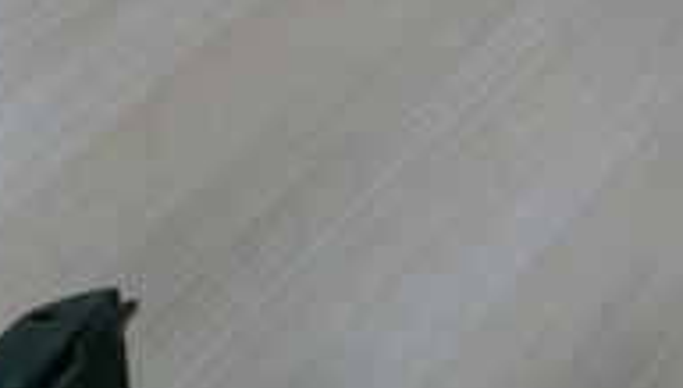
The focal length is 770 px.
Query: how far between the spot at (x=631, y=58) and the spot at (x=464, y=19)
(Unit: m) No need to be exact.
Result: Approx. 0.03 m.
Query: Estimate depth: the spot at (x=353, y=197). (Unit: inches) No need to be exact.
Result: Approx. 6 in.
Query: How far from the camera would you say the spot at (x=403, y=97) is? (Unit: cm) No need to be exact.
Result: Approx. 15 cm.
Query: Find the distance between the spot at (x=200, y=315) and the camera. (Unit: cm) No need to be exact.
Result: Approx. 13 cm.
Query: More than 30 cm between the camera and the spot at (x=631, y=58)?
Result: Nope.
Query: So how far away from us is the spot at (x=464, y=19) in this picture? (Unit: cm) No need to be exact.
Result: Approx. 16 cm.
